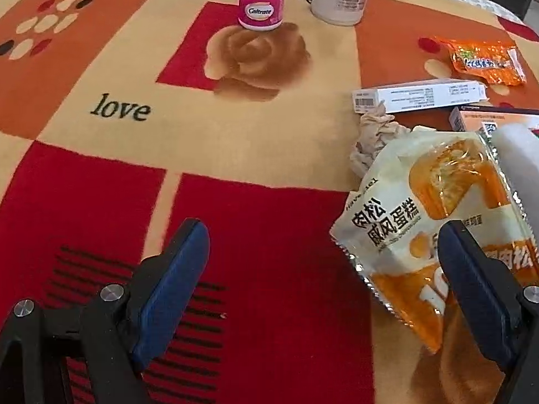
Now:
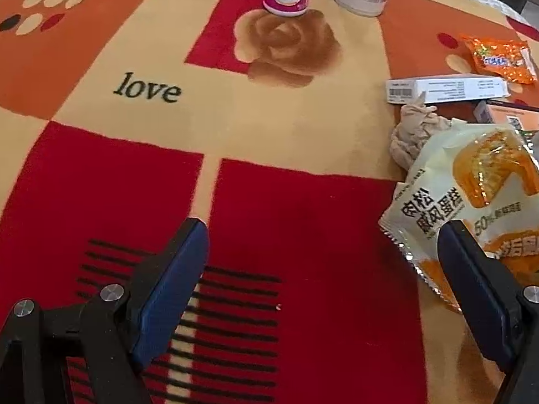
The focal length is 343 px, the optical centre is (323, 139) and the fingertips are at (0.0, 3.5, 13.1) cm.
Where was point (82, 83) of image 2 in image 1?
[63, 104]
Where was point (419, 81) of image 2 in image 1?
[381, 90]
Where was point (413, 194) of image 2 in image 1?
[365, 204]
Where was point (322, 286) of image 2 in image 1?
[268, 296]
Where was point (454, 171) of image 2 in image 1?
[410, 181]
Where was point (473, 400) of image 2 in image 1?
out of view
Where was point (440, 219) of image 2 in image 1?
[393, 232]
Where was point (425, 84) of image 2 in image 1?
[386, 93]
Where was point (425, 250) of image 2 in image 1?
[375, 262]
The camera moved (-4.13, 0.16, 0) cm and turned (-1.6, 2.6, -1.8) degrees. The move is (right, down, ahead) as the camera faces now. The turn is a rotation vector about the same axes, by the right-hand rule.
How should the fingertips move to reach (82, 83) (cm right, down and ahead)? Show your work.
Same point in image 1: (63, 104)
Lens distortion: too large to triangulate
Depth by eye ~ 22.3 cm
Right of the camera ~ -19.4 cm
Down from the camera ~ -4.5 cm
Offset = (right, down, depth) - fingertips = (-19.4, -4.5, 22.3) - (0.0, 3.5, 13.1) = (-19.4, -8.0, 9.2) cm
Would closing now pinch that exact spot? no
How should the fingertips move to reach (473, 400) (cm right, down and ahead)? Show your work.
Same point in image 1: out of view, so can't triangulate
Depth by eye ~ 14.5 cm
Right of the camera ~ 8.9 cm
Down from the camera ~ 15.6 cm
Offset = (right, down, depth) - fingertips = (8.9, 15.6, 14.5) - (0.0, 3.5, 13.1) = (8.9, 12.1, 1.4) cm
Would closing now pinch that exact spot? no
